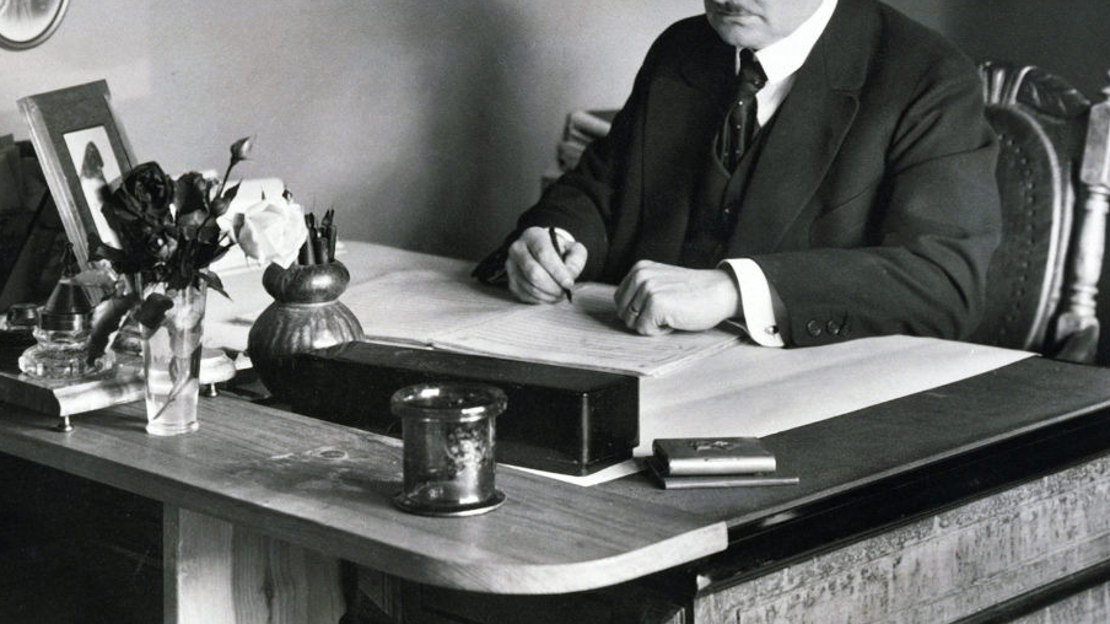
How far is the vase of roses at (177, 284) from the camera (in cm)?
187.9
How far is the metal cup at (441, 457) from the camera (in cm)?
158.4
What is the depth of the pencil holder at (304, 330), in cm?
203.9
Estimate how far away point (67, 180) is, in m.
2.49
